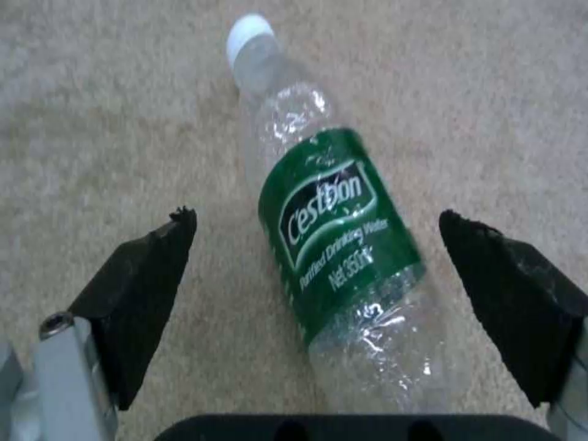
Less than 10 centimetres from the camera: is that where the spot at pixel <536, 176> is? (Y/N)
N.
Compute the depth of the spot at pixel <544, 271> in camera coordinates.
8.3 centimetres.
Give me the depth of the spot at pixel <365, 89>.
22.3 centimetres.
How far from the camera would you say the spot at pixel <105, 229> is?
14.9 centimetres.
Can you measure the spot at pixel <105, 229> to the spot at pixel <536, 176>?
29.3 centimetres.
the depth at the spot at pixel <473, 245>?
10.4 centimetres.
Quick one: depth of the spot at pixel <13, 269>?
13.5 centimetres.
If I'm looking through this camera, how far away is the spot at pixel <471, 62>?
26.3 centimetres.
